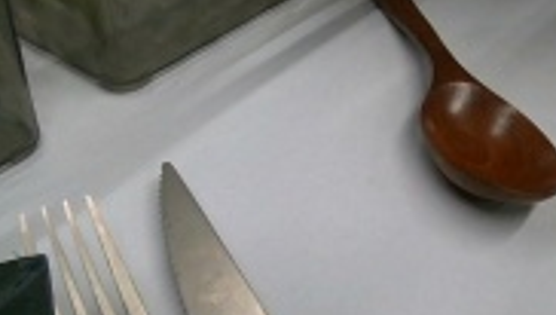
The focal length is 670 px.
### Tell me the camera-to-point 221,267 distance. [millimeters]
178 mm.

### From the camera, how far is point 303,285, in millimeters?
180 mm.

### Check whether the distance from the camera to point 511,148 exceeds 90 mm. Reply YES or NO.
YES.

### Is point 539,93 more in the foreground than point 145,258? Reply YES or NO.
NO.

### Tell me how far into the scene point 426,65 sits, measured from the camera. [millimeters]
266 mm.

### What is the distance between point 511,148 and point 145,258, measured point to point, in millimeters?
116 mm.

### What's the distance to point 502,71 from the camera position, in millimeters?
265 mm.

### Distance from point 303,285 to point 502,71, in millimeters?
138 mm.

